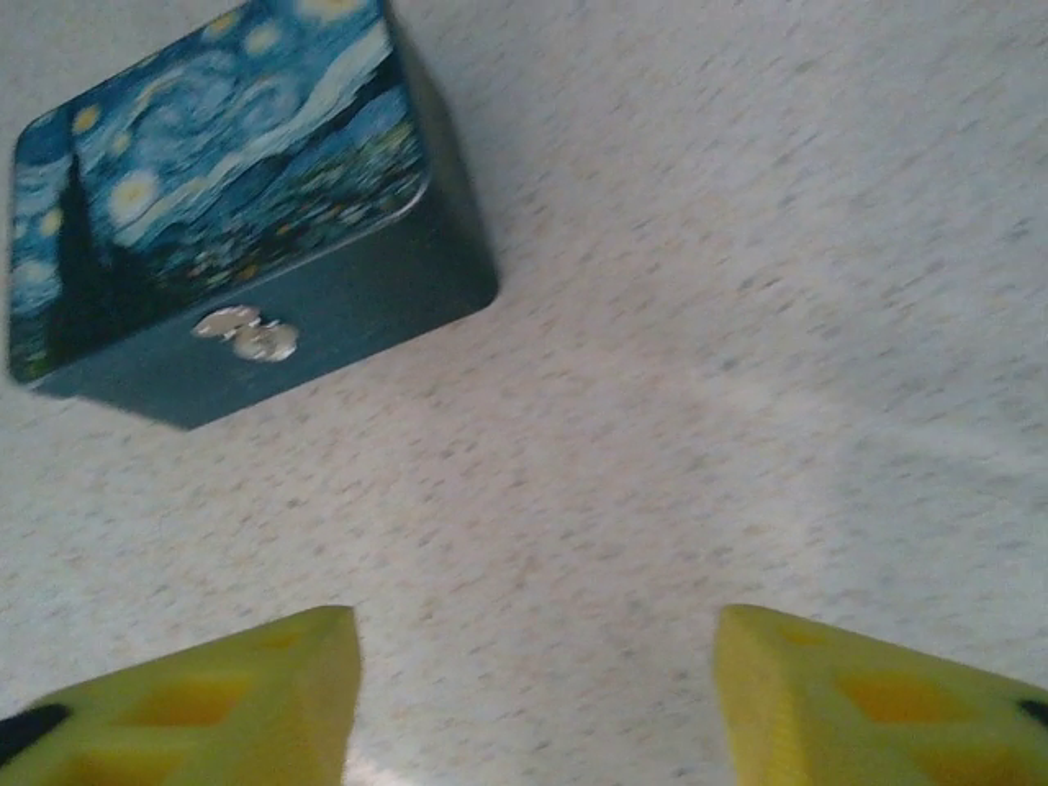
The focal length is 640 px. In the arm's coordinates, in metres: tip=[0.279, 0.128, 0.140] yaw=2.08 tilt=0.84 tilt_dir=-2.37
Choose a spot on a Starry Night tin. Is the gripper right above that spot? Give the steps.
Starry Night tin: at (246, 216)
Where the gripper would land: (643, 631)
Error right in the picture ~ -0.115 m
Error up in the picture ~ 0.133 m
Picture right, in the arm's axes = (cos(yaw), sin(yaw)) = (cos(2.08), sin(2.08)) = (-0.487, 0.873)
Picture up, in the arm's axes = (-sin(yaw), cos(yaw)) = (-0.873, -0.487)
Move = error right * picture right + error up * picture up = -0.115 * (-0.487, 0.873) + 0.133 * (-0.873, -0.487) = (-0.060, -0.165) m
Target = tip + move = (0.279, 0.128) + (-0.060, -0.165) = (0.219, -0.037) m
Length of the move = sqrt((-0.060)**2 + (-0.165)**2) = 0.176 m
Lined up (within 0.02 m)? 0.176 >= 0.02, so no
